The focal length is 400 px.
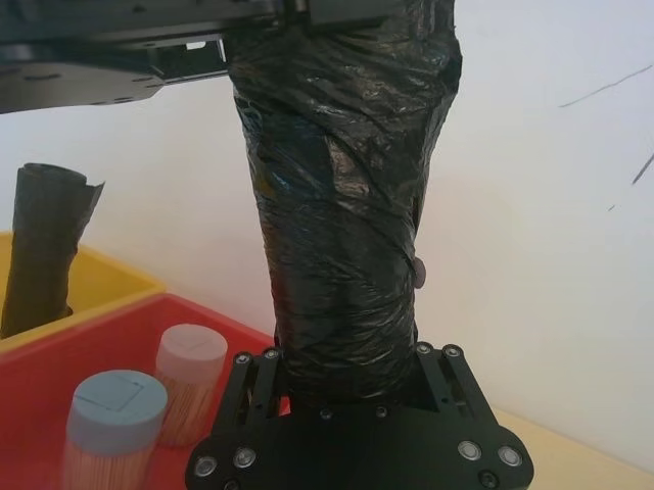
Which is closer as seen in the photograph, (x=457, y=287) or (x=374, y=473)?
(x=374, y=473)

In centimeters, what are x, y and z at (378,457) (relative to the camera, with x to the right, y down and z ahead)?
(1.3, 5.4, 10.1)

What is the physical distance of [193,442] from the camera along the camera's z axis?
31.4 cm

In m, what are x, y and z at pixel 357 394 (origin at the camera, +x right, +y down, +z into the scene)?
(0.009, 0.048, 0.128)

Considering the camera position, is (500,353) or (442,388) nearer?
(442,388)

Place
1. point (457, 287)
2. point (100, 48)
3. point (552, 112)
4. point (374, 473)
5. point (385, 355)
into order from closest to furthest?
point (100, 48) < point (374, 473) < point (385, 355) < point (552, 112) < point (457, 287)

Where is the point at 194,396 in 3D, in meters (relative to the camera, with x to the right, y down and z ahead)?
(-0.099, 0.112, 0.295)

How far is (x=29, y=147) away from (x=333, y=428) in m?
0.52

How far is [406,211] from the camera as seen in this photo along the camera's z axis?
11.0 centimetres

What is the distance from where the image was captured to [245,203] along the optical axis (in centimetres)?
40.4

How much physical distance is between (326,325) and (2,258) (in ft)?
1.37

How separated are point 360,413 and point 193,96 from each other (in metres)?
0.37

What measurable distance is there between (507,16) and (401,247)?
0.28 meters

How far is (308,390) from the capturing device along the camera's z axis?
133 millimetres

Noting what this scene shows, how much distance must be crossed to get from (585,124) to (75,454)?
388 millimetres

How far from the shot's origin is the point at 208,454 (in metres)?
0.10

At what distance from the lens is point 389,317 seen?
121mm

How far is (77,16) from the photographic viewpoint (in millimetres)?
69

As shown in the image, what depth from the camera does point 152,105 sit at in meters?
0.41

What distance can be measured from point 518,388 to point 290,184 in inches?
13.65

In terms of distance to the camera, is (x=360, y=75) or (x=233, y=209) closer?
(x=360, y=75)

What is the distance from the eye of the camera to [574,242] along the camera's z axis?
0.32m

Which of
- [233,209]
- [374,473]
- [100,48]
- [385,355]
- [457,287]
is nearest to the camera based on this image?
[100,48]
